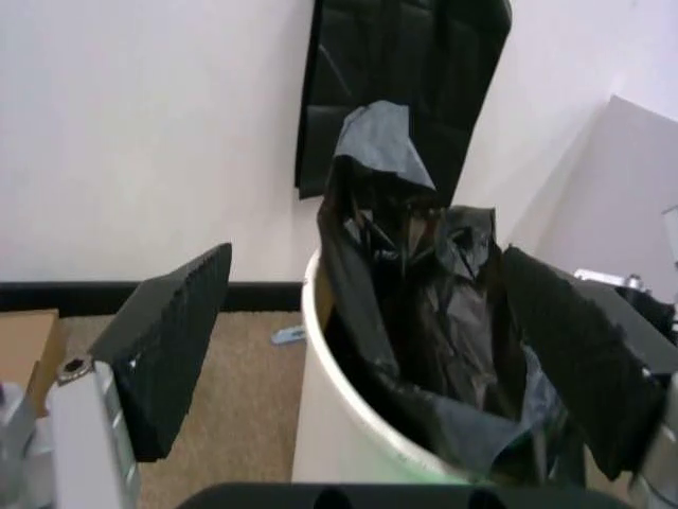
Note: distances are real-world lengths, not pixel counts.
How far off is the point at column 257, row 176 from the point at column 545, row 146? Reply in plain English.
I'd say 565 mm.

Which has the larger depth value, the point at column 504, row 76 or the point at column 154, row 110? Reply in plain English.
The point at column 504, row 76 is deeper.

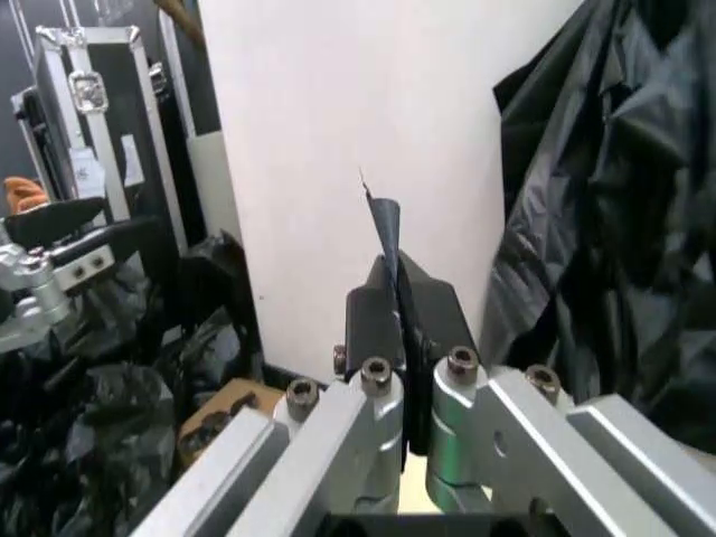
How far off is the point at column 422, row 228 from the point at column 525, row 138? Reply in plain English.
I'd say 180 mm.

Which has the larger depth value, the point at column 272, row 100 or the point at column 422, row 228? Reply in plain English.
The point at column 272, row 100 is deeper.

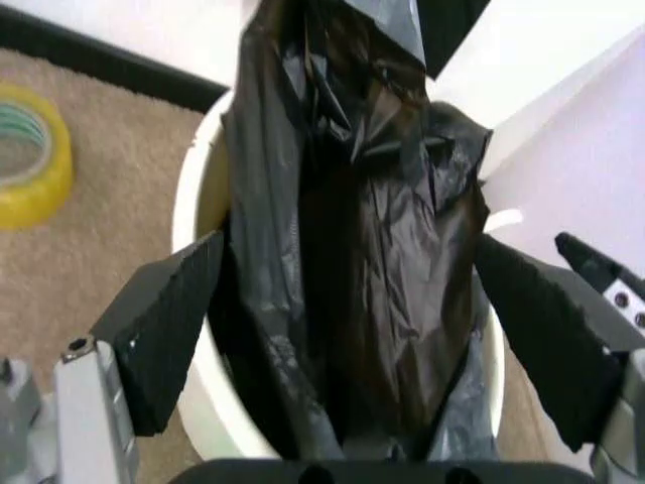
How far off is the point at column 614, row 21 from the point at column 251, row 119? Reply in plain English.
I'd say 608 mm.

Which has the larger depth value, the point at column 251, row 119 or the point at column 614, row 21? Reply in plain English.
The point at column 614, row 21 is deeper.

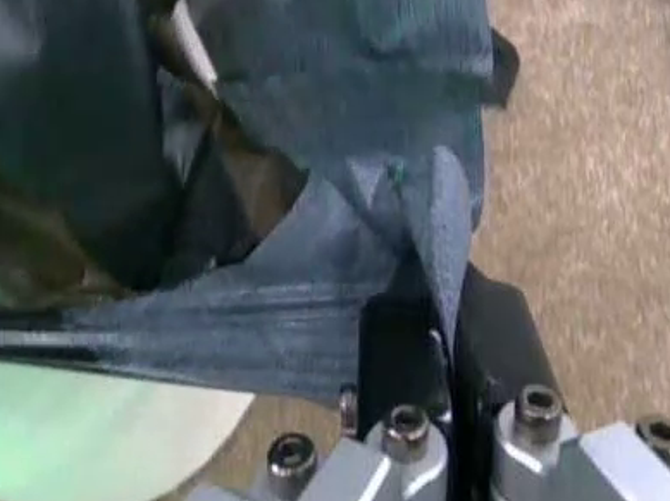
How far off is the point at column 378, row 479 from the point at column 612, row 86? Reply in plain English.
I'd say 436 mm.

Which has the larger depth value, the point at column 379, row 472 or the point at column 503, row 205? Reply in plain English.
The point at column 503, row 205 is deeper.

